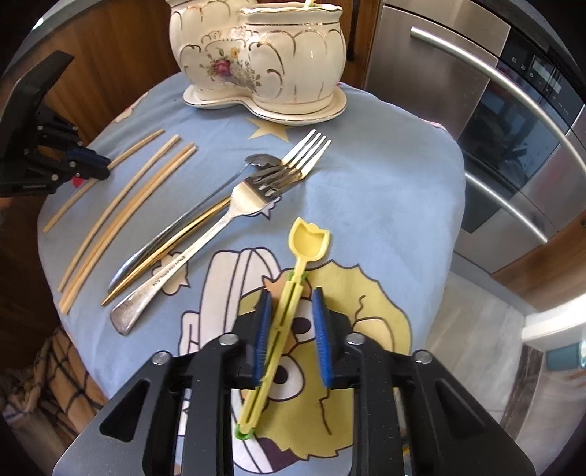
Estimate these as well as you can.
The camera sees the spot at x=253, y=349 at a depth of 7.3 cm.
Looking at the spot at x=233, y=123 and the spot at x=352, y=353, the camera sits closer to the spot at x=352, y=353.
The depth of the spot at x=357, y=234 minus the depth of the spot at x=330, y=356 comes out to 7.3 cm.
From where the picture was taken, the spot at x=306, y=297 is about 12.9 cm away.
